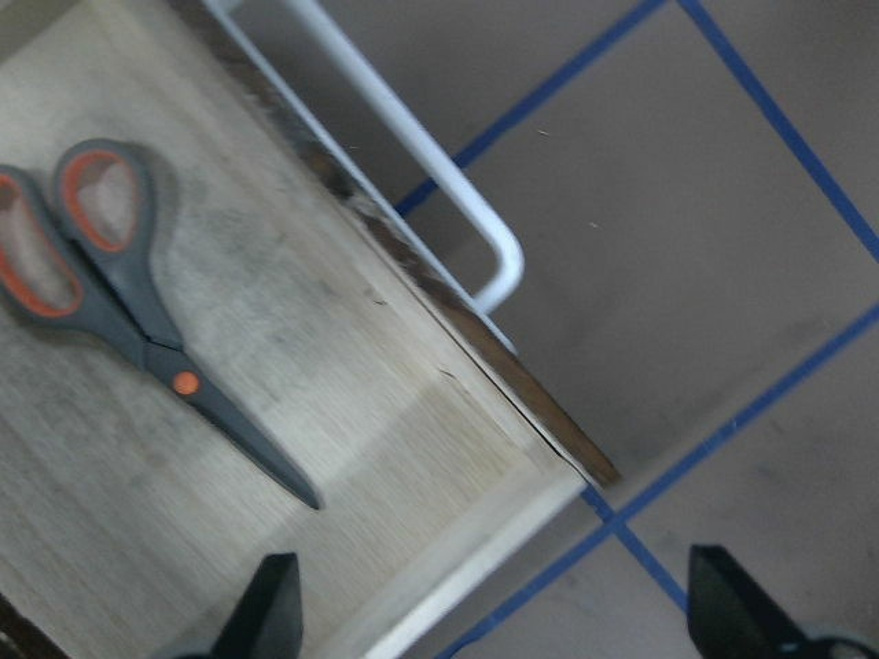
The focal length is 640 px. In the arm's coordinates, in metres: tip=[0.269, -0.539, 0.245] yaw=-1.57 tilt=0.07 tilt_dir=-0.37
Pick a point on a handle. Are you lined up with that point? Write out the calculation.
Handle: pixel (47, 282)
Going straight down, the gripper lands at: (465, 450)
Error right in the picture ≈ -0.176 m
Error up in the picture ≈ 0.078 m
Picture right, in the arm's axes = (cos(yaw), sin(yaw)) = (cos(-1.57), sin(-1.57)) = (0.001, -1.000)
Picture up, in the arm's axes = (-sin(yaw), cos(yaw)) = (1.000, 0.001)
Move = error right · picture right + error up · picture up = -0.176 · (0.001, -1.000) + 0.078 · (1.000, 0.001) = (0.078, 0.176) m
Goal = tip + move = (0.269, -0.539) + (0.078, 0.176) = (0.347, -0.363) m
Distance to move = √(0.078² + 0.176²) = 0.193 m
Lined up (within 0.02 m)? 0.193 ≥ 0.02, so no
